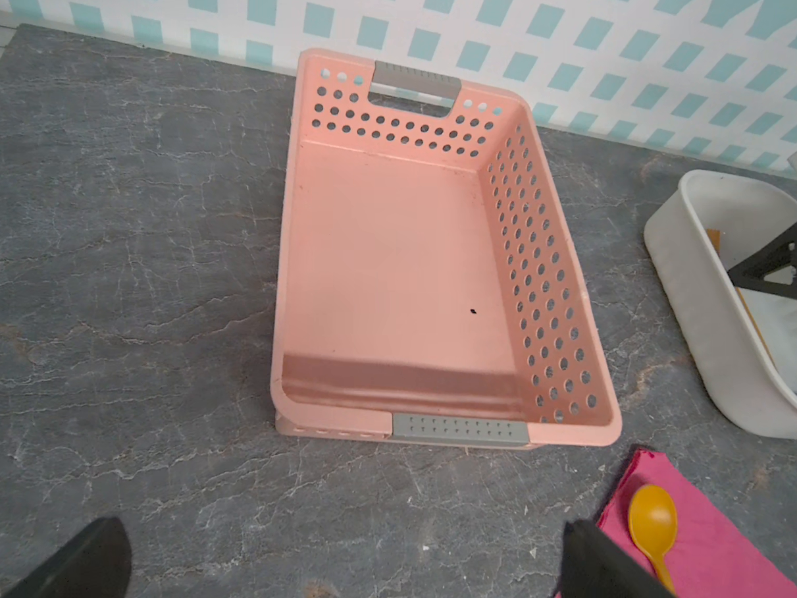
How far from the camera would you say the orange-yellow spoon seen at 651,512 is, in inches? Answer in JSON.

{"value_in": 12.3}

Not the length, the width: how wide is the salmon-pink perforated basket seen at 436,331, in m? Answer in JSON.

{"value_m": 0.227}

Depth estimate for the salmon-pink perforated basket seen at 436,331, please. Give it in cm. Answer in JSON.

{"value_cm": 36.2}

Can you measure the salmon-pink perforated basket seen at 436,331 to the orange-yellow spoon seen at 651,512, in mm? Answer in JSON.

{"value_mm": 190}

